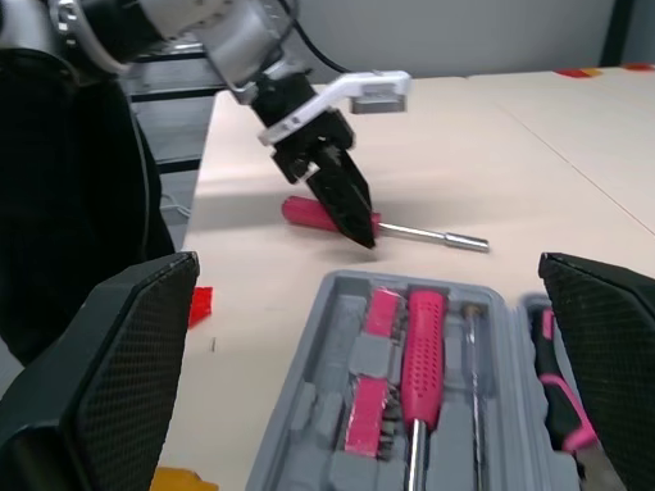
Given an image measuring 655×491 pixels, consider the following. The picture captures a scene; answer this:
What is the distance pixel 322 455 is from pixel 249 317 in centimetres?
12.3

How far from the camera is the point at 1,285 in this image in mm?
781

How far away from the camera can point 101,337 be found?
0.066 metres

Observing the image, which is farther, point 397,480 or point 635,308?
point 397,480

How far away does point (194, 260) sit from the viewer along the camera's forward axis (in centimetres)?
10.1

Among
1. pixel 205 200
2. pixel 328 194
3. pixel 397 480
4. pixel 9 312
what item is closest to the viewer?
pixel 397 480

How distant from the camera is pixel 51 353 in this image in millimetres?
64

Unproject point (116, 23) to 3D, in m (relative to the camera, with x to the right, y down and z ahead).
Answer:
(-0.142, -0.148, 0.324)

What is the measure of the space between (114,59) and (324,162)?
6.51 inches

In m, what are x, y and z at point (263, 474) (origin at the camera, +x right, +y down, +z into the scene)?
(-0.030, 0.107, 0.238)

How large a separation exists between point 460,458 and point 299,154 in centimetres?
23.1

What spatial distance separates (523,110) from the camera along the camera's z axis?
0.630m

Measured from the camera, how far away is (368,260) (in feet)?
1.274

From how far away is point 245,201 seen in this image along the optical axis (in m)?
0.478

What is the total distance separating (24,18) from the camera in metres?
0.319

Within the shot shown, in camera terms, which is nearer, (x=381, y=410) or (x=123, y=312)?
(x=123, y=312)

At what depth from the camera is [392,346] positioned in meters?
0.293

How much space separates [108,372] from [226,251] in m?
0.353

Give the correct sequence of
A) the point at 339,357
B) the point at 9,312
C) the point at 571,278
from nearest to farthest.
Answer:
the point at 571,278 → the point at 339,357 → the point at 9,312

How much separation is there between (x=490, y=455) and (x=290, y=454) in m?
0.096

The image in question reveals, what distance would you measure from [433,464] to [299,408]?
0.074 metres

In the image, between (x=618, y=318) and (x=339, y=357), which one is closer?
(x=618, y=318)

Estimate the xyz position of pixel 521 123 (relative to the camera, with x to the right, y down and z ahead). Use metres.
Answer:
(0.233, -0.148, 0.595)
